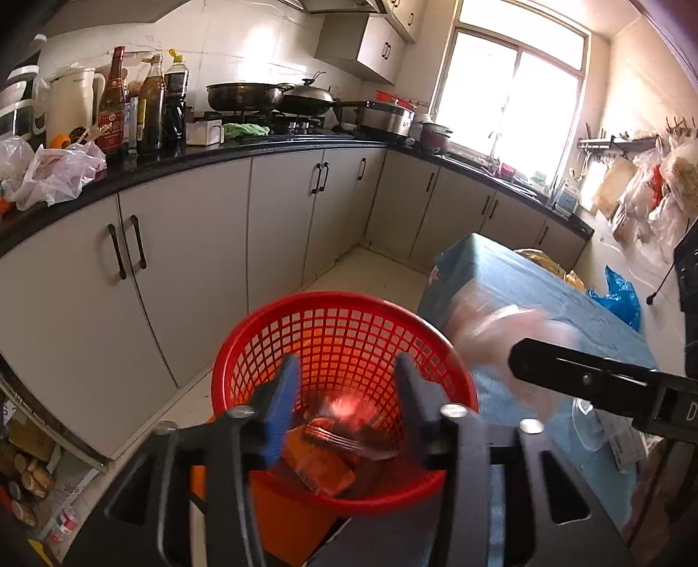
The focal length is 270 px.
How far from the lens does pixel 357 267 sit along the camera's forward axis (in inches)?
67.34

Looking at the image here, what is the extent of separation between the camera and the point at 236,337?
200mm

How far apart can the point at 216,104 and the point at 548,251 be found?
74.16 inches

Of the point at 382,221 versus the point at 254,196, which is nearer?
the point at 254,196

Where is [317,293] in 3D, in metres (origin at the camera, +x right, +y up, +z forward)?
(-0.030, -0.004, 0.265)

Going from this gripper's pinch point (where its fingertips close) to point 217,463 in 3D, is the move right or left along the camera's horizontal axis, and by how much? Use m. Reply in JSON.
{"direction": "left", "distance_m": 0.033}

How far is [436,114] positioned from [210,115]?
5.803 ft

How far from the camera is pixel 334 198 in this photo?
122.3cm

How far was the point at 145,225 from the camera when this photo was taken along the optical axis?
44.1cm

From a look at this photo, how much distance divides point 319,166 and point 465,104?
1.595 metres

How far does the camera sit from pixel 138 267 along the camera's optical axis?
0.461 metres

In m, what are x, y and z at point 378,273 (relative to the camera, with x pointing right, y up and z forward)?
(0.201, 0.106, 1.716)

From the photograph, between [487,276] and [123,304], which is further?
[123,304]

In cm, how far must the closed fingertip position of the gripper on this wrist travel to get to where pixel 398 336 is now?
14.7

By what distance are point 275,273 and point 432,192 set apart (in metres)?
1.095

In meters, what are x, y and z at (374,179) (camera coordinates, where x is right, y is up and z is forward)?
(0.173, 0.691, 1.568)

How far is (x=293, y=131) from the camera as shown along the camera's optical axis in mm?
896

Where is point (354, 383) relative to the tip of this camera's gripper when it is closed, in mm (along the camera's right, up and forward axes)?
(8, -70, 158)

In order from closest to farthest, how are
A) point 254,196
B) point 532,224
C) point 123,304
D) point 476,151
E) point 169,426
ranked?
1. point 169,426
2. point 123,304
3. point 254,196
4. point 532,224
5. point 476,151

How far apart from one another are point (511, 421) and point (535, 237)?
1.601 meters

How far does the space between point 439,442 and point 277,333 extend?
214 millimetres

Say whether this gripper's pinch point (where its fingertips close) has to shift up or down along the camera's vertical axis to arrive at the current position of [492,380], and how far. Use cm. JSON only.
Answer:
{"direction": "down", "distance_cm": 5.2}

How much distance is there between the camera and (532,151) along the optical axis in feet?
4.972

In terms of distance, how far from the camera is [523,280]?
0.431 m

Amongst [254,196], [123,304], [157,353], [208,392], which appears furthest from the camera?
[208,392]

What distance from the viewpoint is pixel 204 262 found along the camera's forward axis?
0.666 m

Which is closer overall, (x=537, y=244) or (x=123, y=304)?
(x=123, y=304)
